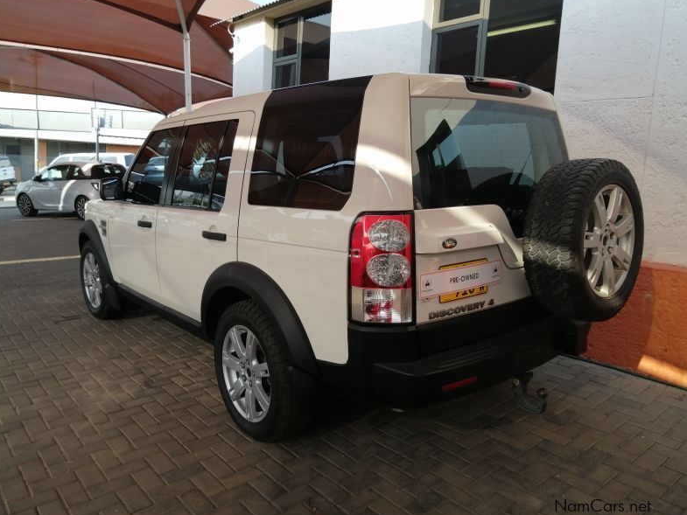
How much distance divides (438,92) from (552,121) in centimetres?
102

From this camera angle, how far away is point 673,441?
3.05m

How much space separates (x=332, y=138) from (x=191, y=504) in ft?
5.97

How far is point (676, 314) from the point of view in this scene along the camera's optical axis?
12.3 ft

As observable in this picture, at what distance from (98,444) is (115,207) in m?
2.18

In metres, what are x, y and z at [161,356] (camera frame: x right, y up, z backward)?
(-1.47, -0.80, -4.25)

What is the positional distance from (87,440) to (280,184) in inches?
70.8

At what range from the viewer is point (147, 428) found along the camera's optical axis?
3104mm

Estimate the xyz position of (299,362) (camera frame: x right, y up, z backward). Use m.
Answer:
(-0.21, -0.51, -2.54)

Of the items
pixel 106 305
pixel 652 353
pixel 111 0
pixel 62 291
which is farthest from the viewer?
pixel 111 0

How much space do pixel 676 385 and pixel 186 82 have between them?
814 cm

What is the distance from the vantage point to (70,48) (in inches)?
445

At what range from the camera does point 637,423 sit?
3.26 metres

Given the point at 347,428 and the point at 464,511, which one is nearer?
the point at 464,511

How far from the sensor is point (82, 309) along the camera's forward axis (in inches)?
217

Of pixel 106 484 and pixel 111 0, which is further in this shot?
pixel 111 0

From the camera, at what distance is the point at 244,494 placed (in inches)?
98.3

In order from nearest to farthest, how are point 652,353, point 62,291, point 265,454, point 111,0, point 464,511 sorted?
point 464,511 → point 265,454 → point 652,353 → point 62,291 → point 111,0

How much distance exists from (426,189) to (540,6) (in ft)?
13.4

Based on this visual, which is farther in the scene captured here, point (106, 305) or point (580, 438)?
point (106, 305)

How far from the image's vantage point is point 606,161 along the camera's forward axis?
2.61m

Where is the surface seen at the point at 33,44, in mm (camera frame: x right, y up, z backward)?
(-6479, 4466, -11041)

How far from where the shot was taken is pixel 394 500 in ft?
8.06
